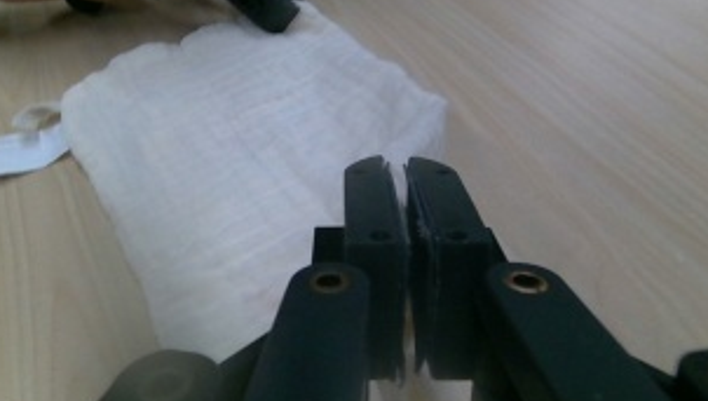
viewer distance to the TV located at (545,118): No TV in view
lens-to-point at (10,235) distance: 0.225 m
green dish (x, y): Not in view
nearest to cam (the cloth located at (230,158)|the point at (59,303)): The point at (59,303)
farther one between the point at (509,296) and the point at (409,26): The point at (409,26)
